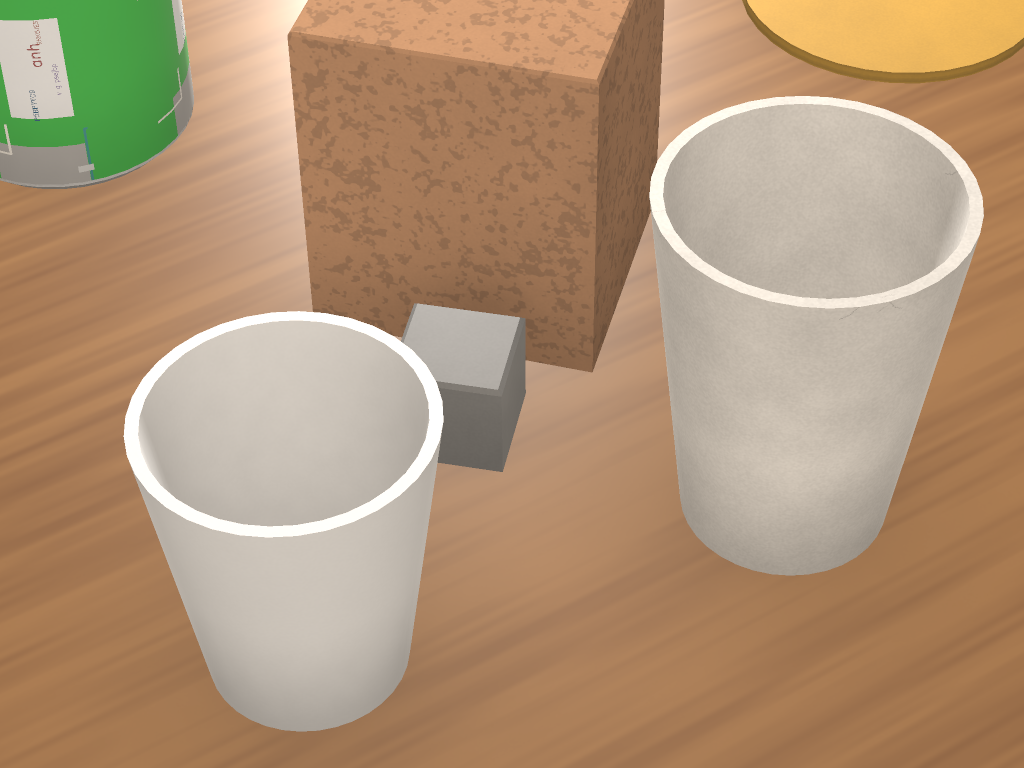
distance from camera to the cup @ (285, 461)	20.8in
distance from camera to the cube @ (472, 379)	22.0in
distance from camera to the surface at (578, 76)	21.2in
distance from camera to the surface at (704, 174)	20.8in
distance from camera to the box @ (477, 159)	22.1in
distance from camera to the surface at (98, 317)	24.4in
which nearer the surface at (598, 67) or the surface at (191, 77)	The surface at (598, 67)
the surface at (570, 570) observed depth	21.8in
